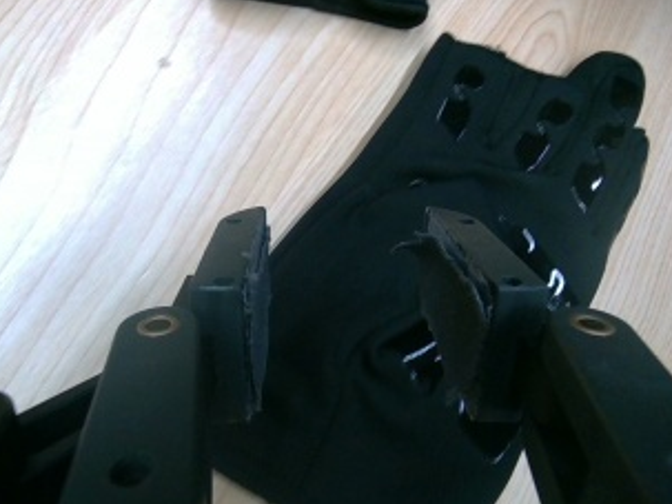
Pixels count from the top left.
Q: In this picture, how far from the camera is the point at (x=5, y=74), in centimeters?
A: 15.7 centimeters
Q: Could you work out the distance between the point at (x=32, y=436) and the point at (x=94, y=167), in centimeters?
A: 11.4 centimeters
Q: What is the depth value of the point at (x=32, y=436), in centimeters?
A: 6.3 centimeters
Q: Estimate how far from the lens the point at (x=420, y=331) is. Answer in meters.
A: 0.152 meters
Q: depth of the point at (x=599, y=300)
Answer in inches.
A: 7.3 inches
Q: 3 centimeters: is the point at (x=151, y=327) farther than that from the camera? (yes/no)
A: Yes
